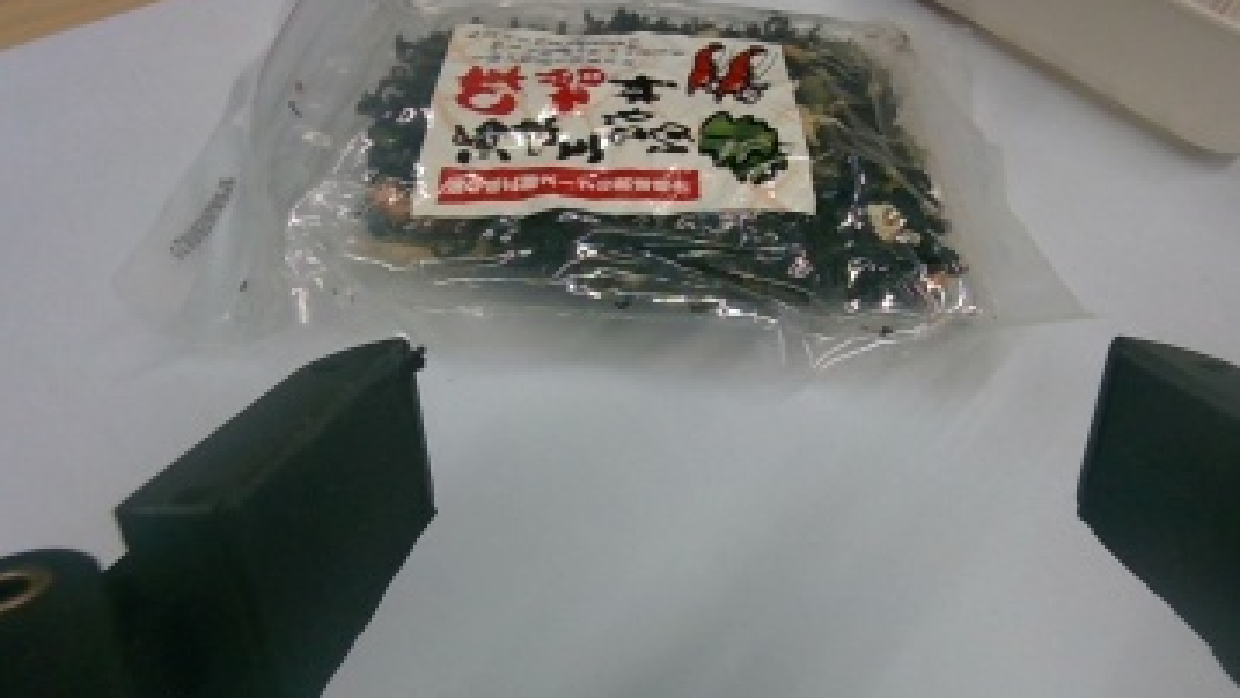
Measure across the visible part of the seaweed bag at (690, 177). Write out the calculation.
True size ≈ 25.4 cm
Edges: (247, 148), (1003, 199)
Apparent size = sqrt((1003 - 247)^2 + (199 - 148)^2) = 758 px
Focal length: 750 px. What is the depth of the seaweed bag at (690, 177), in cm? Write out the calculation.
Depth = focal length * true size / apparent size = 750 * 25.4 / 758 = 25.1 cm
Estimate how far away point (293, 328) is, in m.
0.211
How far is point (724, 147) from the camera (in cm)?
23.7
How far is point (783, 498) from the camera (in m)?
0.203
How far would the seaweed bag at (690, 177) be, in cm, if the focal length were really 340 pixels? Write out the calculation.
Depth = focal length * true size / apparent size = 340 * 25.4 / 758 = 11.4 cm
